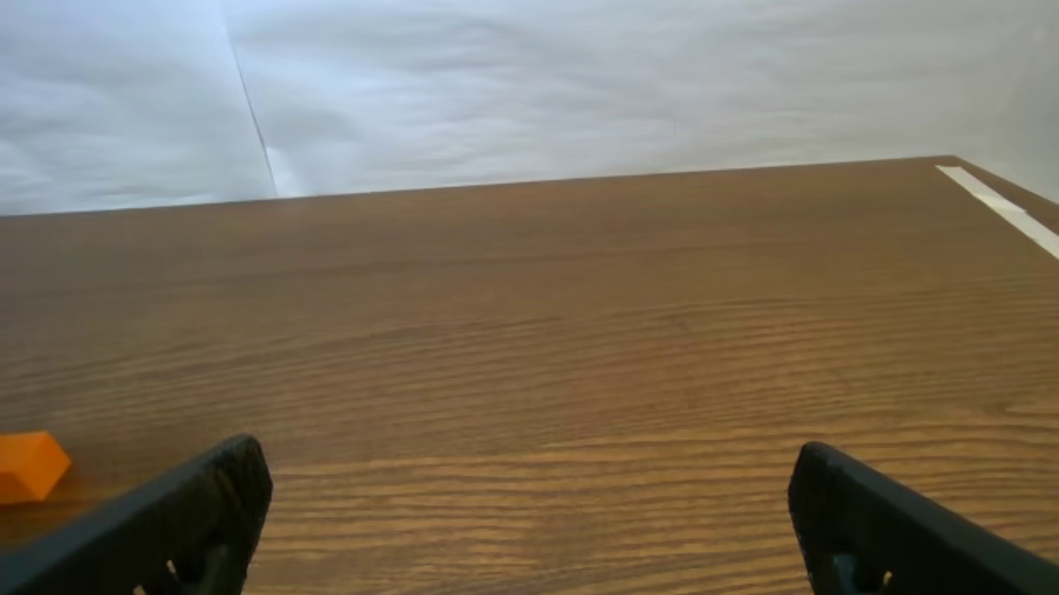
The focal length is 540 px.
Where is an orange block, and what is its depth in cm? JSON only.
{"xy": [35, 461], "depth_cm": 28.7}
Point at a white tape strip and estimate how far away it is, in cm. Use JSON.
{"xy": [1013, 214], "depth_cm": 51.9}
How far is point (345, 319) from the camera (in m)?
0.418
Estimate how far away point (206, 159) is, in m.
0.582
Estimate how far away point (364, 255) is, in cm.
50.0
